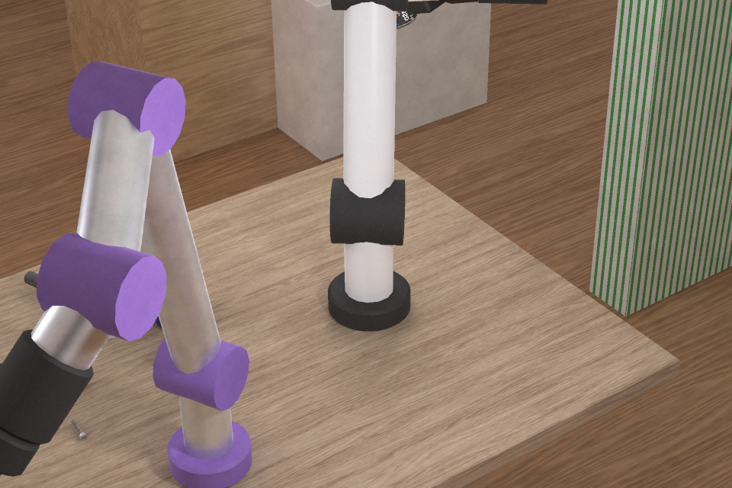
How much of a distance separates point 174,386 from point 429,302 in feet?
1.637

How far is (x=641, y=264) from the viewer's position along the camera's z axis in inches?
115.32

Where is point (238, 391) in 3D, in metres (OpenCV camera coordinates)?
(-0.151, 0.174, 1.602)

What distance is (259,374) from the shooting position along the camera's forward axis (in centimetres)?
182.2

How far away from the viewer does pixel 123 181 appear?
48.78 inches

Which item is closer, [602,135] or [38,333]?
[38,333]

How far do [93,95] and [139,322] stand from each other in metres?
0.239

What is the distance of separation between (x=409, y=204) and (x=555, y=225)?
3.922 ft

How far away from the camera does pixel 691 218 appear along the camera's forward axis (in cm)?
295.7

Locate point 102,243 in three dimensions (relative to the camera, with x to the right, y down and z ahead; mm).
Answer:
(-232, 0, 1197)

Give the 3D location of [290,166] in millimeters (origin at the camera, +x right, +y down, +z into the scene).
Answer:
(-198, -202, 3546)

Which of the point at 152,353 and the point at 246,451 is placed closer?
the point at 246,451

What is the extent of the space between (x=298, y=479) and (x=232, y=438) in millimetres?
95

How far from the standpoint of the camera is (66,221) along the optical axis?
3340mm

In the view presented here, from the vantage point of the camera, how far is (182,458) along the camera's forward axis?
64.46 inches

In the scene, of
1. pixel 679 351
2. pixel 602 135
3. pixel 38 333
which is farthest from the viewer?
pixel 602 135

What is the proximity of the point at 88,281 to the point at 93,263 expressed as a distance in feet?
0.056

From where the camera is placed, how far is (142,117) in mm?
1276

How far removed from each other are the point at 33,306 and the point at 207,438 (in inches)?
18.37

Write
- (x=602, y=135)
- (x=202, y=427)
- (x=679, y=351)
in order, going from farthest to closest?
(x=602, y=135) → (x=679, y=351) → (x=202, y=427)

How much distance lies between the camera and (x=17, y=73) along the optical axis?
400.9 cm

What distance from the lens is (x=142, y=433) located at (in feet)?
5.668
